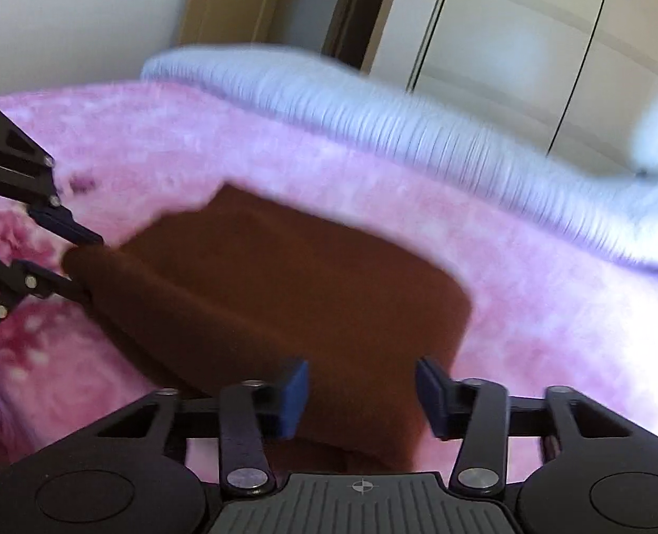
Between point (361, 90) and point (161, 49), the more distant from the lens is point (161, 49).
From the viewpoint of this photo, point (423, 94) is 6.7 ft away.
Point (584, 386) and point (361, 90) are 2.6 ft apart.
The distance from point (161, 49) to point (599, 154) is 8.0 ft.
